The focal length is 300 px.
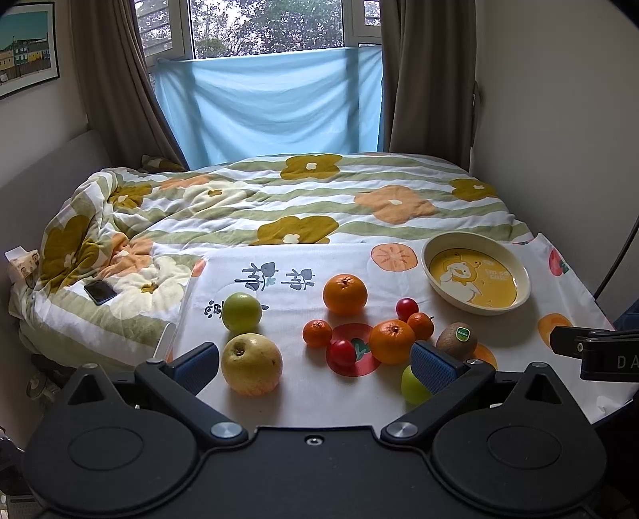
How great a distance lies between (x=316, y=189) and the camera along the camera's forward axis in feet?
3.73

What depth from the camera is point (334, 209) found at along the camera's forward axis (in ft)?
3.32

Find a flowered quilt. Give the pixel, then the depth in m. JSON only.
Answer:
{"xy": [304, 199], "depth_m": 1.085}

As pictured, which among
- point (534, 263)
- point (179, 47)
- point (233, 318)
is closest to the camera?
point (233, 318)

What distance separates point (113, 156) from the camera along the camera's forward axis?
1.41m

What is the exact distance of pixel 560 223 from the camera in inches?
33.02

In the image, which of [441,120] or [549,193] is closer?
[549,193]

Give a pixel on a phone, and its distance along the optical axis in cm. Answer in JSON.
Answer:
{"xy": [100, 291], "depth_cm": 75.8}

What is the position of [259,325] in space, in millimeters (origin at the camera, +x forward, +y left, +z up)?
(417, 78, -69)

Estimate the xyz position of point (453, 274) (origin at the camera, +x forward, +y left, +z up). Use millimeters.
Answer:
(467, -235, 5)

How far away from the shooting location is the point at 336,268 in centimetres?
50.4

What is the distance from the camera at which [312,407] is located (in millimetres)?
318

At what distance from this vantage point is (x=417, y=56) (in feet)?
3.76

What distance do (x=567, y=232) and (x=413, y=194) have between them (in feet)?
2.13

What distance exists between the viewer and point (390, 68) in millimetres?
1258

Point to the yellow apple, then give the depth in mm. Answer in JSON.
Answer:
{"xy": [252, 364], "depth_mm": 305}

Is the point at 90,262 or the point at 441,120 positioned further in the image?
the point at 441,120

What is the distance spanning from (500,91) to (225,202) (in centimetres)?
137.7

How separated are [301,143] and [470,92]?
3.367 feet

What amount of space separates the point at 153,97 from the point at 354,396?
1.80 meters
